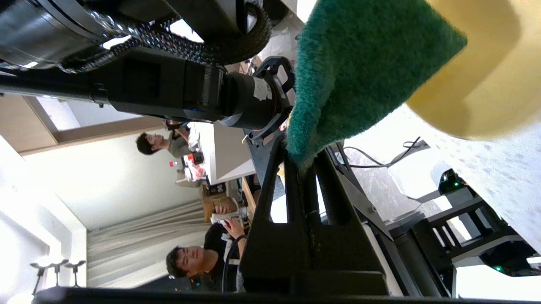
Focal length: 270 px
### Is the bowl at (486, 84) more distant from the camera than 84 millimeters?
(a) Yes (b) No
a

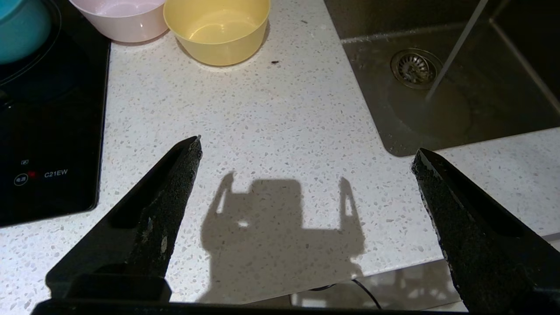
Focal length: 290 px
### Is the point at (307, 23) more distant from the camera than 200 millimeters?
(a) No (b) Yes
b

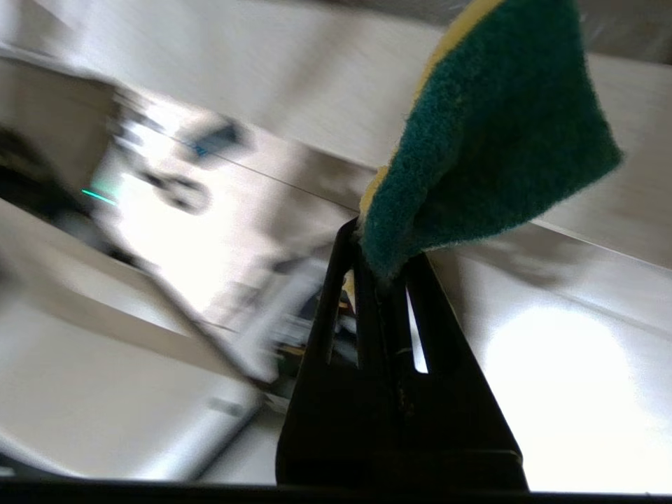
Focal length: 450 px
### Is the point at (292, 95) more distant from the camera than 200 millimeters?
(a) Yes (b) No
a

